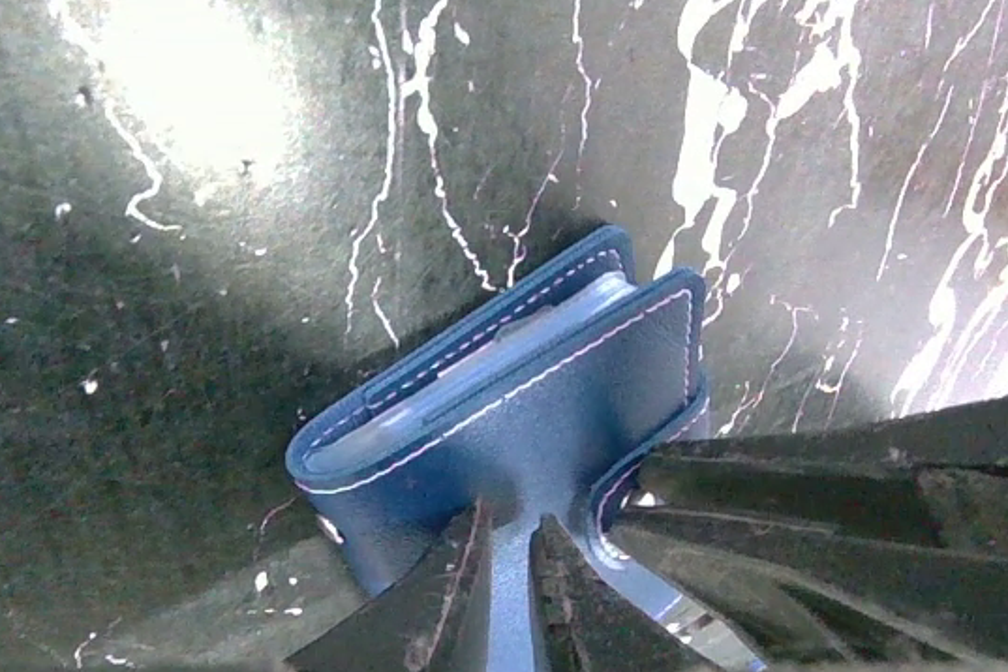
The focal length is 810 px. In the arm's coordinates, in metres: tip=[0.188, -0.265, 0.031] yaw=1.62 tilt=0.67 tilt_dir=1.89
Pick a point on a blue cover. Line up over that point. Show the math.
Blue cover: pixel (545, 430)
Where the gripper would land: (498, 515)
Gap right in the picture ≈ 0.011 m
Gap up in the picture ≈ 0.015 m
Picture right, in the arm's axes = (cos(yaw), sin(yaw)) = (cos(1.62), sin(1.62)) = (-0.049, 0.999)
Picture up, in the arm's axes = (-sin(yaw), cos(yaw)) = (-0.999, -0.049)
Move = gap right · picture right + gap up · picture up = 0.011 · (-0.049, 0.999) + 0.015 · (-0.999, -0.049) = (-0.016, 0.010) m
Target = tip + move = (0.188, -0.265) + (-0.016, 0.010) = (0.172, -0.255) m
Length of the move = √((-0.016)² + 0.010²) = 0.019 m
Lined up to begin with (within 0.02 m)? 0.019 < 0.02, so yes
